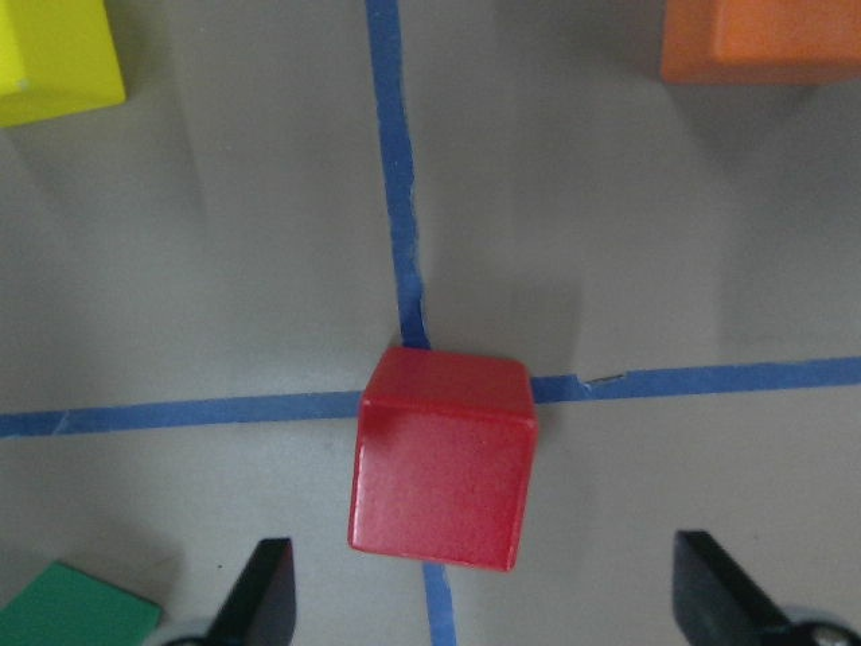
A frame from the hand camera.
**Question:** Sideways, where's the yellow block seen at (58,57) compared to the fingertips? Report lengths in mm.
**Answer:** left 115

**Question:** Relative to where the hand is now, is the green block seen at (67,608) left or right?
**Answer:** left

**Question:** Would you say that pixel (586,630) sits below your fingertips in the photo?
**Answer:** yes

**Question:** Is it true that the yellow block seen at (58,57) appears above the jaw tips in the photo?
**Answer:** yes

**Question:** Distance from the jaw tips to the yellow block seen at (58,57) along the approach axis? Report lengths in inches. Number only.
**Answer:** 0.9

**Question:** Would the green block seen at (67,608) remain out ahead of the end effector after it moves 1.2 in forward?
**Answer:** yes

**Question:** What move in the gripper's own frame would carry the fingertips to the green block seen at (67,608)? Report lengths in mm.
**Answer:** left 153, then down 59, then forward 71

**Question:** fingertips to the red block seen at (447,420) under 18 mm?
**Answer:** no

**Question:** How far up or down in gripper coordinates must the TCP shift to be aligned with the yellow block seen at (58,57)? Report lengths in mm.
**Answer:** up 130

